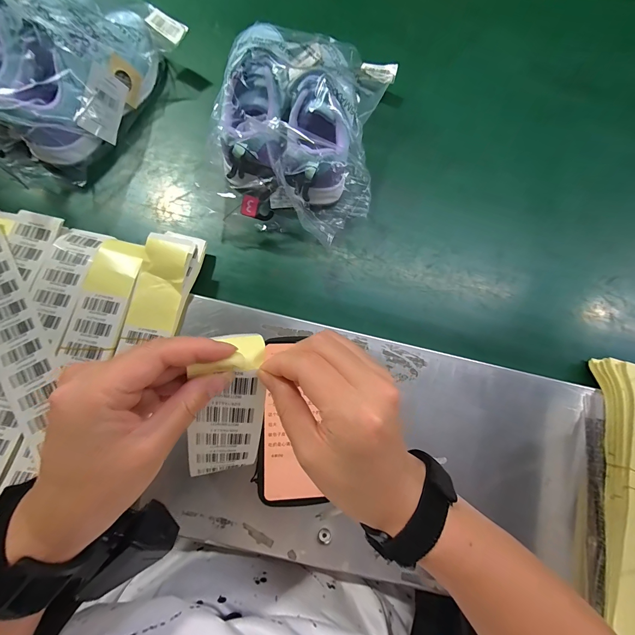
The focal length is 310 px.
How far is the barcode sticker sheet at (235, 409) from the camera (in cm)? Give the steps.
Edges: (224, 335), (224, 470)
True size: about 9.8 cm
Size in pixels = 470 - 335 = 135 px
Distance from the camera = focal length * true size / size in pixels = 310 * 9.8 / 135 = 22.5 cm
